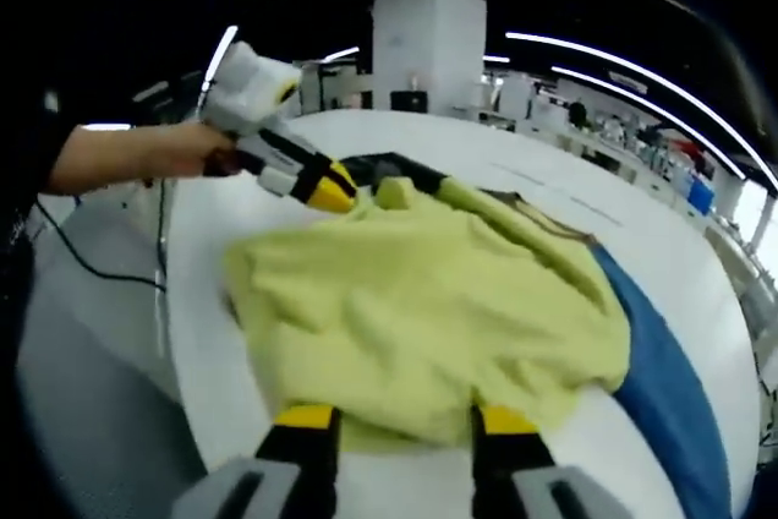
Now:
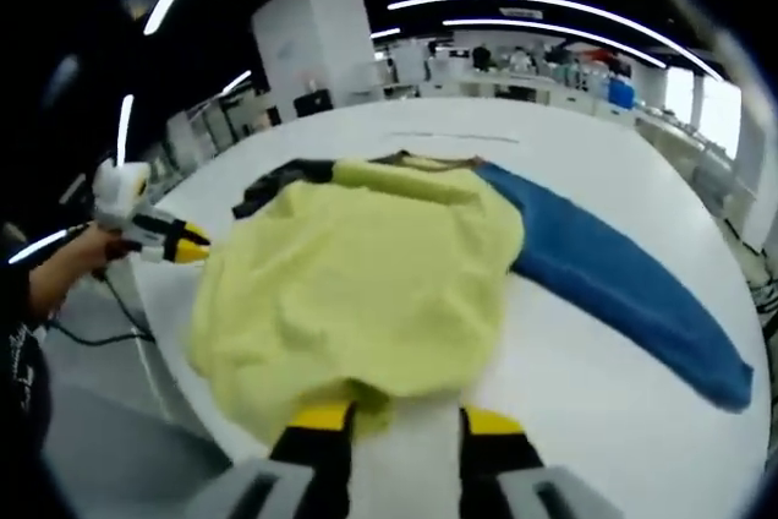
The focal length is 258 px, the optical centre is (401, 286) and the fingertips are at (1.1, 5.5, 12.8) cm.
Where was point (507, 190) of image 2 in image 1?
[618, 287]
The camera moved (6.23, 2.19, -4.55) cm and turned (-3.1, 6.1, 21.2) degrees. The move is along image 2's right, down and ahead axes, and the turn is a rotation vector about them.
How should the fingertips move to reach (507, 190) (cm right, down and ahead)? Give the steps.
In image 1: (618, 287)
Lens distortion: too large to triangulate
Depth by eye ≈ 25.4 cm
Right of the camera ≈ 11.7 cm
Down from the camera ≈ -10.7 cm
Offset = (right, down, depth) - fingertips = (11.7, -10.7, 25.4) - (1.1, 5.5, 12.8) = (10.6, -16.2, 12.6) cm
Would closing now pinch that exact spot? no
